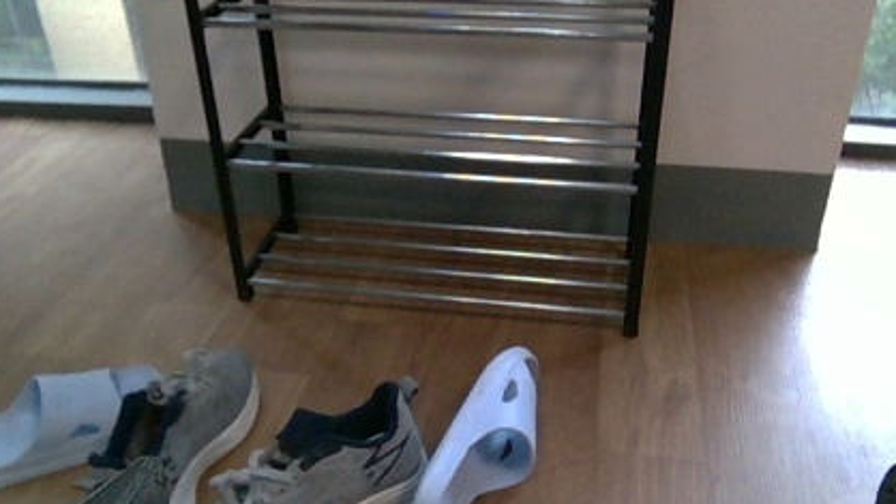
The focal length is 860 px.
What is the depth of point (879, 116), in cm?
144.1
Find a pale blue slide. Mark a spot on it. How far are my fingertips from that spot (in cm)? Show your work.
Where the fingertips would meet: at (519, 487), depth ≈ 10.0 cm
Pale blue slide: at (487, 447), depth ≈ 81.0 cm
Forward = object depth - fingertip depth = 81.0 - 10.0 = 71.0 cm
Right of the fingertips ≈ 2.5 cm
Down from the fingertips ≈ 12.1 cm
Distance = sqrt(forward^2 + right^2 + down^2) = sqrt(71.0^2 + 2.5^2 + 12.1^2) = 72.1 cm
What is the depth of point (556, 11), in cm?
102.0
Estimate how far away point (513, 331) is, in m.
1.018
